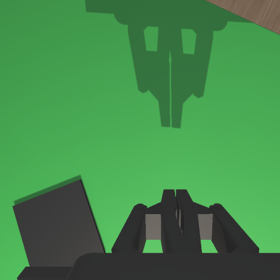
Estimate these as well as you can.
For the arm to point straight at the tile, its up/down shift in the gripper's own frame is 48 mm down.
Relative to the camera, the tile sits at a depth of 198 mm.
With respect to the fingers, the tile is located on the left.
